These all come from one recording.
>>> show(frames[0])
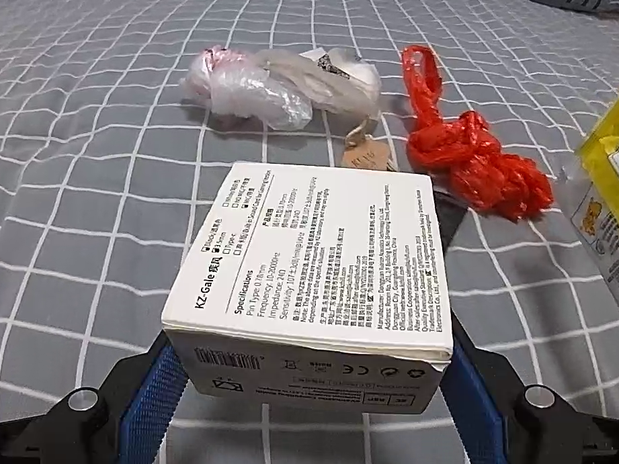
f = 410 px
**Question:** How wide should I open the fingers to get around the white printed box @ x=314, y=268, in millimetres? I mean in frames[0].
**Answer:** ~68 mm

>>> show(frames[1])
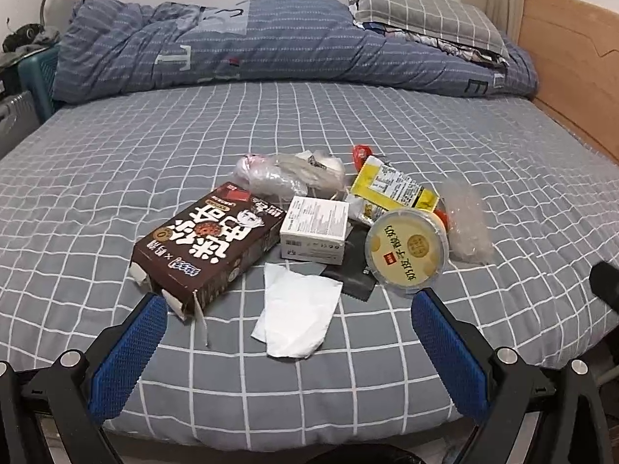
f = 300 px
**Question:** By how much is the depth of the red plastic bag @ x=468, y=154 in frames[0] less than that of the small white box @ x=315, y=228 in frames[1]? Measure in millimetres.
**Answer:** 47 mm

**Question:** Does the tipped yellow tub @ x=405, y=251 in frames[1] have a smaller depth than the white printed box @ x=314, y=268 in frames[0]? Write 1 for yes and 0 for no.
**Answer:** 0

